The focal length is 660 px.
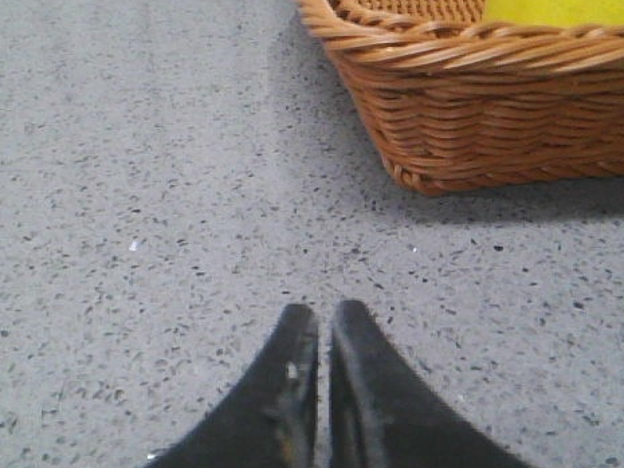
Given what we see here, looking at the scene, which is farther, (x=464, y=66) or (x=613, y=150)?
(x=613, y=150)

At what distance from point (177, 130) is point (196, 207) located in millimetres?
54

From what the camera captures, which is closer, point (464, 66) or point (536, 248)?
point (464, 66)

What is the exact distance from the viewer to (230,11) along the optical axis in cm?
37.1

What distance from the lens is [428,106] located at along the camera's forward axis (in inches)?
7.50

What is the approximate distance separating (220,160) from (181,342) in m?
0.089

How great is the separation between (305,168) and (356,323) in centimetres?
14.5

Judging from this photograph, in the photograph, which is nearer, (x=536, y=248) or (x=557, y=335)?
(x=557, y=335)

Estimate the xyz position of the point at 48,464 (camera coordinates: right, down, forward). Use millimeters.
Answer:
(-57, 50, 149)

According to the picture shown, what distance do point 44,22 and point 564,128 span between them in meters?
0.279

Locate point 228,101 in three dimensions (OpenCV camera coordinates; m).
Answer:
(-0.036, -0.057, 0.284)

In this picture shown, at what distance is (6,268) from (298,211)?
0.296ft

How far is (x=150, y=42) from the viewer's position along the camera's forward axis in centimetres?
33.5

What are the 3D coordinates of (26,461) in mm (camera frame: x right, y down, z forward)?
(-62, 49, 150)

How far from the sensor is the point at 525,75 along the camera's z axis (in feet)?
0.566

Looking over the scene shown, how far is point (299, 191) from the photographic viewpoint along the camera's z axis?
0.231 m

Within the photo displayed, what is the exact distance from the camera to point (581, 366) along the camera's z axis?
0.170m

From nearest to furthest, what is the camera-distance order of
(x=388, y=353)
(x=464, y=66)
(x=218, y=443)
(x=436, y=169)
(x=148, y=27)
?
1. (x=218, y=443)
2. (x=388, y=353)
3. (x=464, y=66)
4. (x=436, y=169)
5. (x=148, y=27)

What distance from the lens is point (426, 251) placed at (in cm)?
20.5

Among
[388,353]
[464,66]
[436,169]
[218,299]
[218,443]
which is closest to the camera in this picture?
[218,443]

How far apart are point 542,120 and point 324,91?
0.117 metres

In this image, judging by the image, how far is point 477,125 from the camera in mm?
196

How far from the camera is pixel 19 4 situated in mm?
374
